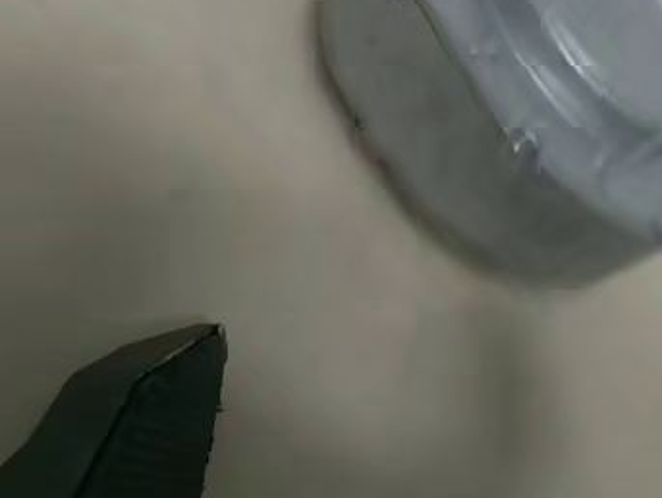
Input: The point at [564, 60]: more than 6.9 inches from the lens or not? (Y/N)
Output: N.
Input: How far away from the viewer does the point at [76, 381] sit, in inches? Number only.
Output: 2.9
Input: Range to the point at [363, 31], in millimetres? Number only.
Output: 132
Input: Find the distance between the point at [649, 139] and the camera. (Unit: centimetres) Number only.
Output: 13.3
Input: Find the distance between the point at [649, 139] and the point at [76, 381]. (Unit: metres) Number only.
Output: 0.106
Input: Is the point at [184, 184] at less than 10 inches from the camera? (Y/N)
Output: Y.
